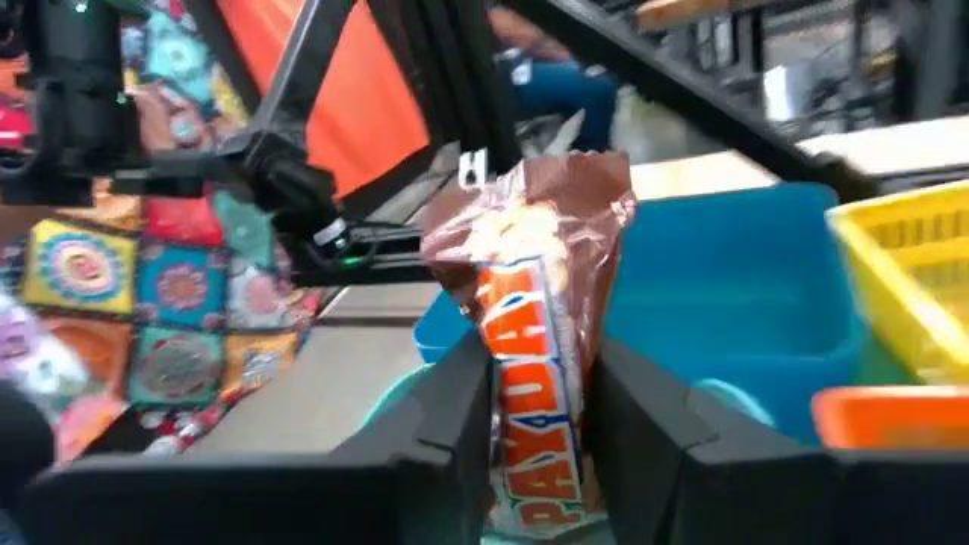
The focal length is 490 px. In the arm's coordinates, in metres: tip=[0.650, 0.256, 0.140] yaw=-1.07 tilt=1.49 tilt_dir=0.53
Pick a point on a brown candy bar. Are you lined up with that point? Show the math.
Brown candy bar: pixel (533, 327)
Where the gripper would land if lowered vertically: (528, 354)
Gap right in the picture ≈ 0.004 m
Gap up in the picture ≈ -0.019 m, after correcting for the viewing angle (in raw pixels, the point is above the landing spot)
Picture right, in the arm's axes = (cos(yaw), sin(yaw)) = (cos(-1.07), sin(-1.07)) = (0.480, -0.877)
Picture up, in the arm's axes = (-sin(yaw), cos(yaw)) = (0.877, 0.480)
Move = gap right × picture right + gap up × picture up = 0.004 × (0.480, -0.877) + (-0.019) × (0.877, 0.480) = (-0.015, -0.013) m
New position = tip + move = (0.650, 0.256) + (-0.015, -0.013) = (0.635, 0.243) m
Length of the move = √((-0.015)² + (-0.013)²) = 0.01985 m
Lined up (within 0.02 m)? 0.01985 < 0.02, so yes
